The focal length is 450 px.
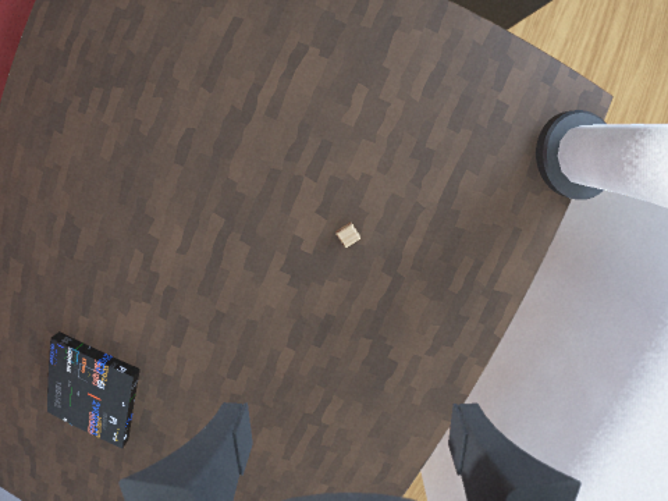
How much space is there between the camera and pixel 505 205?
0.419 meters

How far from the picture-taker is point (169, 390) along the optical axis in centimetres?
47.4

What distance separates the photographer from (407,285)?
0.440m

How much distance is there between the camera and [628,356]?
0.603 metres

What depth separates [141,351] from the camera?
463mm

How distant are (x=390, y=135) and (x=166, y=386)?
36.4 centimetres

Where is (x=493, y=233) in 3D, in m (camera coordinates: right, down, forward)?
(0.158, -0.017, 0.426)

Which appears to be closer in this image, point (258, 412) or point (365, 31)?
point (365, 31)

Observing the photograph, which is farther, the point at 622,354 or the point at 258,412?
the point at 622,354

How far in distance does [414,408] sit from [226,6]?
1.518 feet

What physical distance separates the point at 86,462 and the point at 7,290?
0.257 meters

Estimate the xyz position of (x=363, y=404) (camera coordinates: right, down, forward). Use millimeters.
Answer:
(32, 169, 472)

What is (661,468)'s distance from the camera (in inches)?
17.26

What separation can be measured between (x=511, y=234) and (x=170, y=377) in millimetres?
398

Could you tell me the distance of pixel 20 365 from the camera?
0.476 metres

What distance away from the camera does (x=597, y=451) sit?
57.5 cm

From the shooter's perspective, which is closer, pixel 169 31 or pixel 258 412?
pixel 169 31
